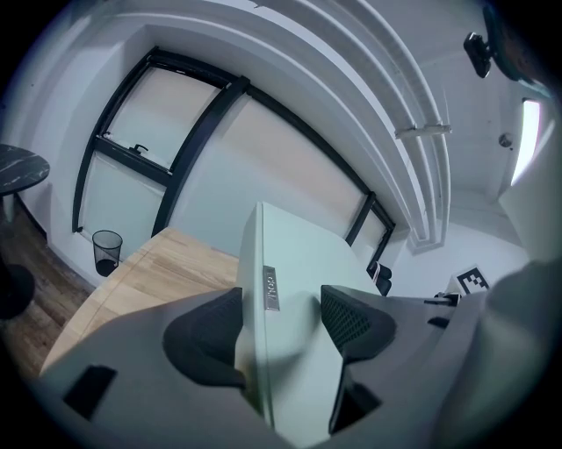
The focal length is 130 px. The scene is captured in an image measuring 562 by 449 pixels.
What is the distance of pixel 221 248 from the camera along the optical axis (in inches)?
37.18

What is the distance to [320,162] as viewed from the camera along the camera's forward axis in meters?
1.046

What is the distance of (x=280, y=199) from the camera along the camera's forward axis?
100.9 cm

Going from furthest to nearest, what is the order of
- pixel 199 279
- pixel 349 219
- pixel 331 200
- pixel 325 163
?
pixel 349 219 → pixel 331 200 → pixel 325 163 → pixel 199 279

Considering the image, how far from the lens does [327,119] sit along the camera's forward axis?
0.732 metres

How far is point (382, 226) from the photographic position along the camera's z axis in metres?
1.609

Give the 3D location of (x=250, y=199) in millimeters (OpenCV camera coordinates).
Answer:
(-220, -180, 933)

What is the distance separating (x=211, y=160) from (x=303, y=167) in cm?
68.7

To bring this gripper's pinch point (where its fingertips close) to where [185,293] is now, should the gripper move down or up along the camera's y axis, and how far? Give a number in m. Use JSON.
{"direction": "down", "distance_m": 0.117}

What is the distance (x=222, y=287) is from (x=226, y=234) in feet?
2.044

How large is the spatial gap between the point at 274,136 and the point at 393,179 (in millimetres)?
1166

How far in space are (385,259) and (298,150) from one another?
186.3cm

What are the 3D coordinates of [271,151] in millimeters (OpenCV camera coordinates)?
(-69, -536, 896)

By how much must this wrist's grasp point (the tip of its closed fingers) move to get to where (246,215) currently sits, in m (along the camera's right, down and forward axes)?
(-0.263, -0.120, 0.839)

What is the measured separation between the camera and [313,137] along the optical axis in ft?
3.046

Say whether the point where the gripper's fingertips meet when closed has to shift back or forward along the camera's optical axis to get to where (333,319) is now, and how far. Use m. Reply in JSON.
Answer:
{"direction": "back", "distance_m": 0.035}

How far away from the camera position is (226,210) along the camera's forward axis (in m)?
0.895

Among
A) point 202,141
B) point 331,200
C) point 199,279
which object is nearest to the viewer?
point 199,279

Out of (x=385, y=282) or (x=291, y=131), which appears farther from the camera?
(x=385, y=282)

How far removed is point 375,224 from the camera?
152.7 centimetres

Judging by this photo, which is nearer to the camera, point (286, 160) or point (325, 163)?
point (286, 160)

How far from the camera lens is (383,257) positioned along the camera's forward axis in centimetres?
163.5

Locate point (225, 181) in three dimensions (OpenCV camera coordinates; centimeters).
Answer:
(-38.3, -29.1, 84.5)

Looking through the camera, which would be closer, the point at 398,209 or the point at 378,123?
the point at 378,123

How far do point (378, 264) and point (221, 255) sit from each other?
1798mm

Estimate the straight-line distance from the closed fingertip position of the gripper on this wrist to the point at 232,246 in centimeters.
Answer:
94.8

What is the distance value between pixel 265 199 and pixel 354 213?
974mm
